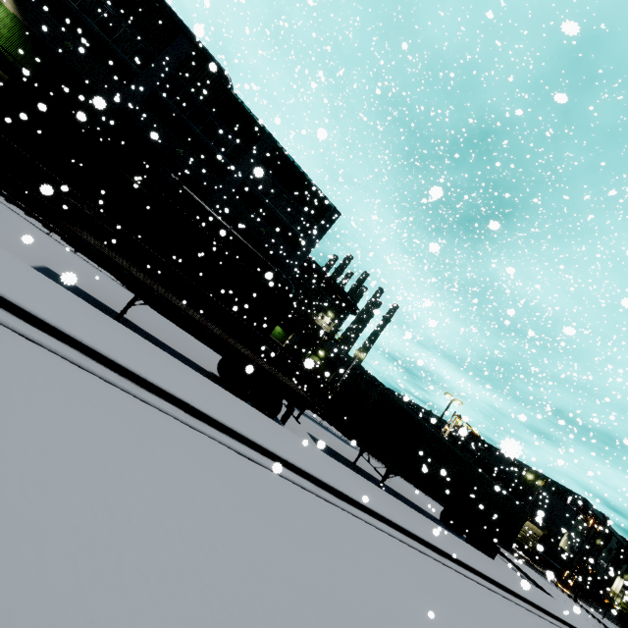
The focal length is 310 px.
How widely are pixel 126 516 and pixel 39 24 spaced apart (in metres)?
28.9

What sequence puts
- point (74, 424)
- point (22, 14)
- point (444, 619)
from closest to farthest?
point (74, 424) < point (444, 619) < point (22, 14)

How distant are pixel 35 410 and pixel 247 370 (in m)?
3.41

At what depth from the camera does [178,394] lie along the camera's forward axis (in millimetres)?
6473

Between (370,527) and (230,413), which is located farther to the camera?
(370,527)

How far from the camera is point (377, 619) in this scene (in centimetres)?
474

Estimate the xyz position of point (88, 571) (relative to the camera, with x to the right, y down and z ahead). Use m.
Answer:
(-1.79, 2.05, 2.50)

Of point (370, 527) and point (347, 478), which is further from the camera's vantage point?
point (347, 478)

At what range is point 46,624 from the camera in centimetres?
204

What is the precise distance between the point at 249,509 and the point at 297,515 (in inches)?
57.4

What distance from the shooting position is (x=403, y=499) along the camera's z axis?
707 inches

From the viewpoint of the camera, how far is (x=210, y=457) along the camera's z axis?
5699 millimetres

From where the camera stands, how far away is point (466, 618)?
7406 millimetres

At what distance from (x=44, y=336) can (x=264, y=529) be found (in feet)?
15.8

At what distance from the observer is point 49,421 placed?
3693 mm

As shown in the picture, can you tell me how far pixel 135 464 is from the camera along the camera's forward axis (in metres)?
4.08

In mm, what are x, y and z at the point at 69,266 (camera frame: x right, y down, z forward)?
(-9033, -1756, 11586)

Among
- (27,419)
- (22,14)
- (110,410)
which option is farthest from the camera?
(22,14)

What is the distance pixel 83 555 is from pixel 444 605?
8.17 metres

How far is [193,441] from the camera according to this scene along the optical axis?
19.1 feet

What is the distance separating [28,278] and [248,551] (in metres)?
6.96

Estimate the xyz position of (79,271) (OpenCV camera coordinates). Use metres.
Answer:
(-8.89, -1.62, 11.92)

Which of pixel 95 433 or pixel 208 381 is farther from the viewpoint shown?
pixel 208 381
